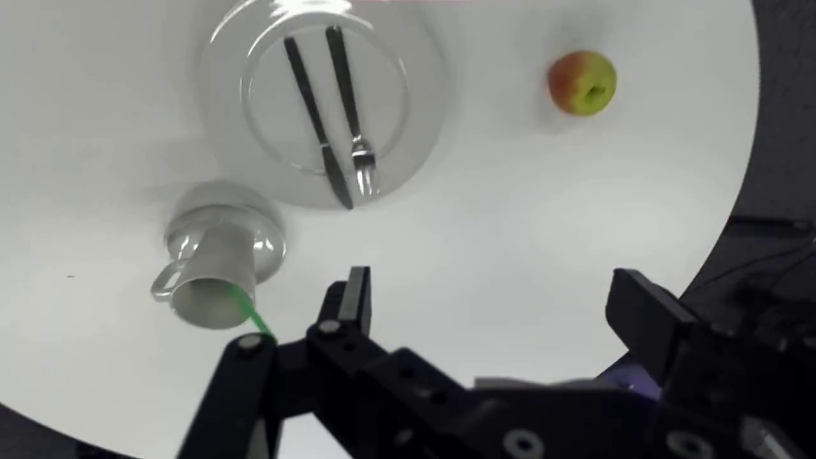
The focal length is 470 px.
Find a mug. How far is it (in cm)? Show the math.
Pixel: (219, 265)
Edge pixels: (185, 320), (249, 232)
Size in the image = √((249 − 185)² + (320 − 232)²) = 109 px
Actual size ≈ 12.2 cm
Distance = focal length × actual size / size in the image = 470 × 12.2 / 109 = 52.6 cm
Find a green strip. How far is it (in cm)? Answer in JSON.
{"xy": [253, 316], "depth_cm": 50.0}
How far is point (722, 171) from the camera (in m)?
0.665
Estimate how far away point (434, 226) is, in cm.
63.2
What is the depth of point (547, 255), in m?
0.703
